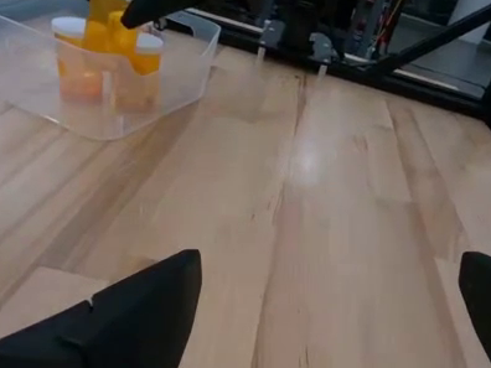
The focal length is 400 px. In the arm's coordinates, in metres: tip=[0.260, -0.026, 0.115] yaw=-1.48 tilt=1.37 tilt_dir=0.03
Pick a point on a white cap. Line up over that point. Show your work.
White cap: pixel (67, 25)
Where the gripper would land: below the picture
Gap right in the picture ≈ -0.222 m
Gap up in the picture ≈ 0.316 m
Picture right, in the arm's axes = (cos(yaw), sin(yaw)) = (cos(-1.48), sin(-1.48)) = (0.091, -0.996)
Picture up, in the arm's axes = (-sin(yaw), cos(yaw)) = (0.996, 0.091)
Move = gap right × picture right + gap up × picture up = -0.222 × (0.091, -0.996) + 0.316 × (0.996, 0.091) = (0.295, 0.250) m
Goal = tip + move = (0.260, -0.026) + (0.295, 0.250) = (0.555, 0.224) m
Distance to move = √(0.295² + 0.250²) = 0.387 m
Already lined up (within 0.02 m)? 0.387 ≥ 0.02, so no
